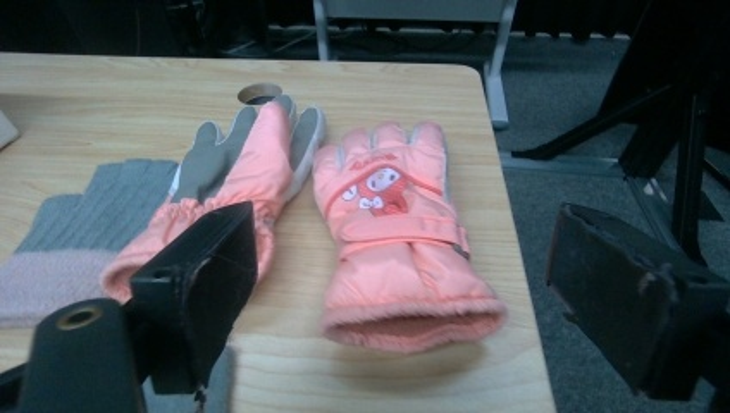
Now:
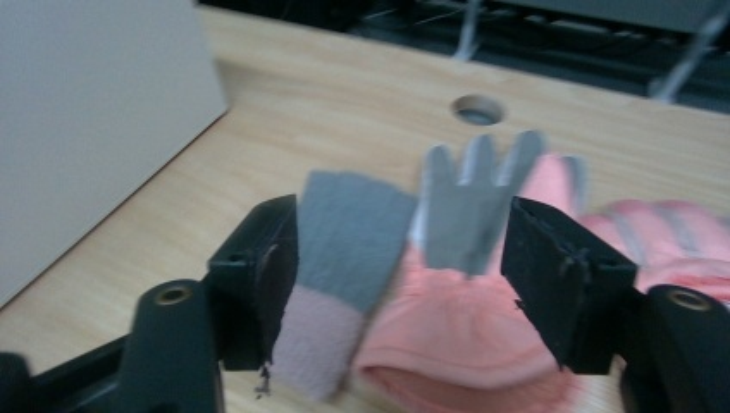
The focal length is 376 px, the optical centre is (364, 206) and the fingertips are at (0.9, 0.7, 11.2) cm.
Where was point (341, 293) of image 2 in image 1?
[109, 245]
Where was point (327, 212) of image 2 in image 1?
[107, 192]
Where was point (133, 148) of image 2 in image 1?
out of view
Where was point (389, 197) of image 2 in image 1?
[168, 169]
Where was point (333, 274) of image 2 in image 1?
[103, 234]
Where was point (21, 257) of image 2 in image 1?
out of view
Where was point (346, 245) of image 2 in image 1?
[120, 211]
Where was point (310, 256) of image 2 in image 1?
[85, 226]
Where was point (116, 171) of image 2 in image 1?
out of view
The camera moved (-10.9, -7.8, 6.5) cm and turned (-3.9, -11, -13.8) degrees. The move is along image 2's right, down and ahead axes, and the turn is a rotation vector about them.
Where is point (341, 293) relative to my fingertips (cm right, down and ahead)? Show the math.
Match in image 1: (109, 245)
Lens distortion: small
With the camera's turn undone = (109, 245) rotated by (3.9, 11, 13.8) degrees = (204, 169)
Parallax in x = 204 - 341 = -137 px
Pixels from centre = 204 - 364 = -160 px
Depth = (focal length * move right - pixels from centre * move ahead) / parallax = (376 * (-10.9) - (-160) * 6.5) / (-137) = (-4098.4 - (-1040)) / (-137) = -3058.4 / (-137) = 22.3 cm
Right of the camera = (x - centre x) * depth / focal length = (341 - 364) * 22.3 / 376 = -1.4 cm
Down from the camera = (y - centre y) * depth / focal length = (293 - 206) * 22.3 / 376 = 5.2 cm
Offset = (right, down, depth) - fingertips = (-1.4, 5.2, 22.3) - (0.9, 0.7, 11.2) = (-2.3, 4.5, 11.1) cm
Between the fingers? no
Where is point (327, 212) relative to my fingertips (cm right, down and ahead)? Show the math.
Match in image 1: (107, 192)
Lens distortion: small
With the camera's turn undone = (107, 192) rotated by (3.9, 11, 13.8) degrees = (212, 122)
Parallax in x = 212 - 327 = -115 px
Pixels from centre = 212 - 364 = -152 px
Depth = (focal length * move right - pixels from centre * move ahead) / parallax = (376 * (-10.9) - (-152) * 6.5) / (-115) = (-4098.4 - (-988)) / (-115) = -3110.4 / (-115) = 27.0 cm
Right of the camera = (x - centre x) * depth / focal length = (327 - 364) * 27.0 / 376 = -2.7 cm
Down from the camera = (y - centre y) * depth / focal length = (212 - 206) * 27.0 / 376 = 0.4 cm
Offset = (right, down, depth) - fingertips = (-2.7, 0.4, 27.0) - (0.9, 0.7, 11.2) = (-3.6, -0.3, 15.8) cm
Between the fingers? no
